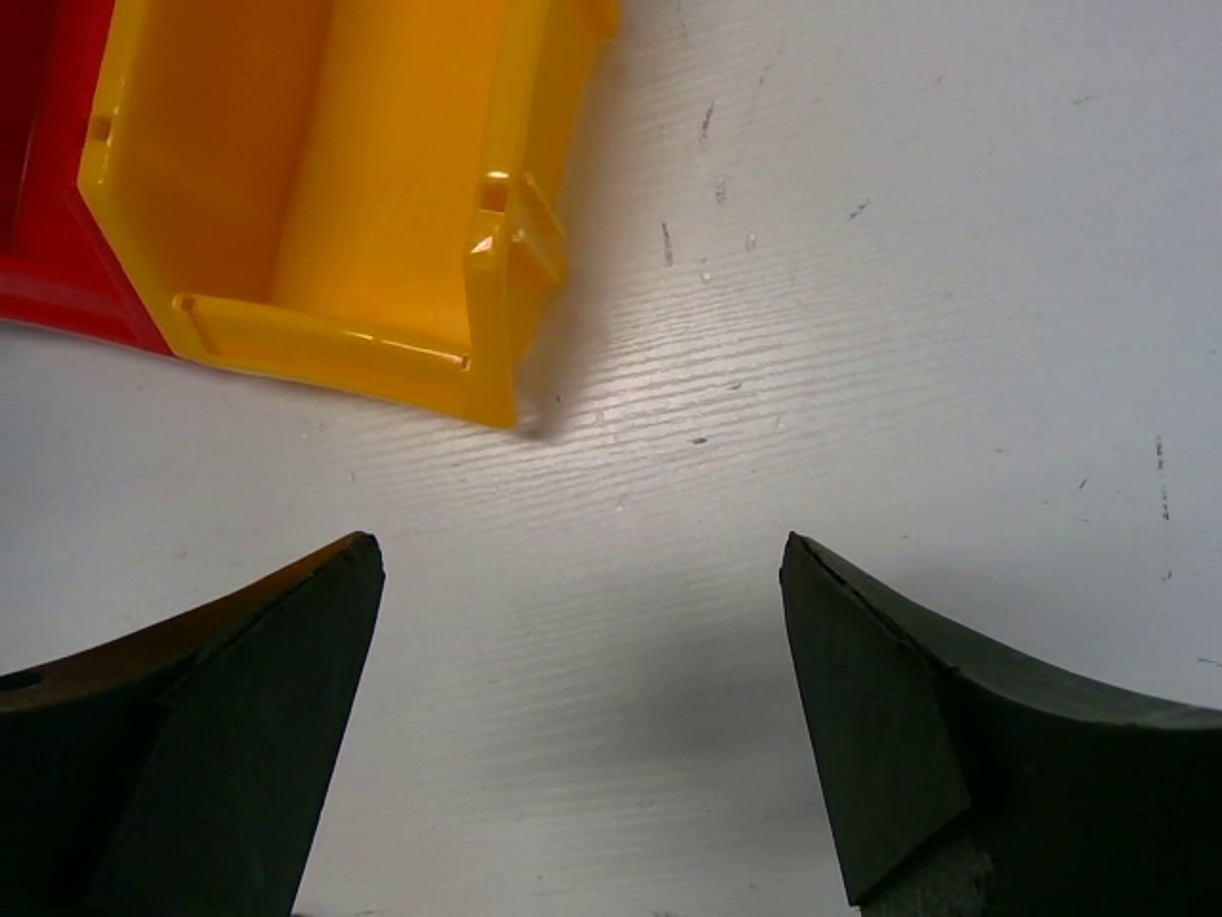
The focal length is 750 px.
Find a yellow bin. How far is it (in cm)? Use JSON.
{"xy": [346, 174], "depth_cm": 27.1}
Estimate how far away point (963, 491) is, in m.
0.235
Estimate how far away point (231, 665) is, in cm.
9.1
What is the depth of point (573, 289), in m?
0.259
